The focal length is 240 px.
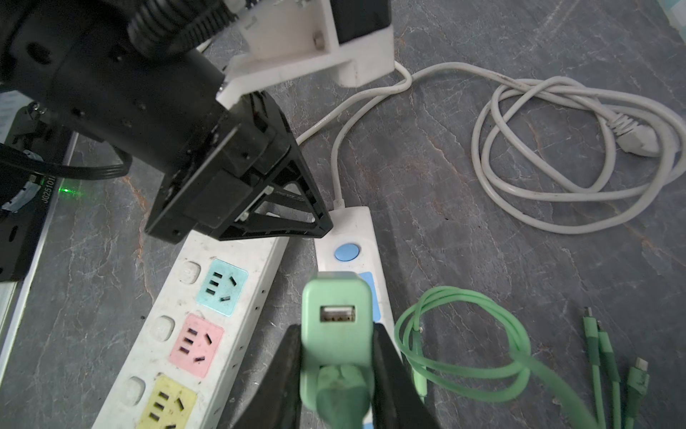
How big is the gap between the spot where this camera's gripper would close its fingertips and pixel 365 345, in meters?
0.016

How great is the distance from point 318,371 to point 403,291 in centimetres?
14.4

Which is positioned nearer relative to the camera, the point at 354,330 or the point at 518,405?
the point at 354,330

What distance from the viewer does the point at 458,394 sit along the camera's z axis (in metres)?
0.185

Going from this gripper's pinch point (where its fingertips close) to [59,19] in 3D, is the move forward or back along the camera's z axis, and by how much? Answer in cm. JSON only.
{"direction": "back", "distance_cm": 1.7}

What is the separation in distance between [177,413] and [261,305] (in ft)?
0.274

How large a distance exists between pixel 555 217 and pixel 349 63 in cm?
22.8

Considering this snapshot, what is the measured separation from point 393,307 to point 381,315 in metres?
0.032

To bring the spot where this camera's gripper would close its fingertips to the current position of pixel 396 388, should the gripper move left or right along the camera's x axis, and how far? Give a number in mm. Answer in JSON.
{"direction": "right", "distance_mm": 17}

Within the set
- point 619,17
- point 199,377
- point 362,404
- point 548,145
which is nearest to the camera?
point 362,404

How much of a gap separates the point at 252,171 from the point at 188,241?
135 millimetres

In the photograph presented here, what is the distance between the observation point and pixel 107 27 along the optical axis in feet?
0.280

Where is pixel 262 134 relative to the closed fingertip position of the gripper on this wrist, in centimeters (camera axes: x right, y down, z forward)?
(-2.8, -7.7, 0.0)

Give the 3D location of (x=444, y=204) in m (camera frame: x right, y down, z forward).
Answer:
(0.103, -0.001, 0.230)

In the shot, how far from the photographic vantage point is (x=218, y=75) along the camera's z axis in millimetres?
117

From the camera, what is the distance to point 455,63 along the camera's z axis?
25.9 cm

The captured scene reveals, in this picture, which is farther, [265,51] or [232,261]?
[232,261]

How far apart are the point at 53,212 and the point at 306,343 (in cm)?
34.7

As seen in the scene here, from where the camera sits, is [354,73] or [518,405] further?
[518,405]

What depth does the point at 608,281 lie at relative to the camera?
20.0cm

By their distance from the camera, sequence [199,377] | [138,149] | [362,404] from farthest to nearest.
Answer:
[199,377], [138,149], [362,404]

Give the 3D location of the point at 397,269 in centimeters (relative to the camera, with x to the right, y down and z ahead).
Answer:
(5.4, 5.4, 21.5)

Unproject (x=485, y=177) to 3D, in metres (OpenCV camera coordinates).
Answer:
(0.141, -0.025, 0.228)

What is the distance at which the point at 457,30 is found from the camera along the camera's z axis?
29.3 centimetres

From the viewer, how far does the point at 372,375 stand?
0.083m

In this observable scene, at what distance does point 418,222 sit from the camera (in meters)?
0.227

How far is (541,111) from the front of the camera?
25.1 centimetres
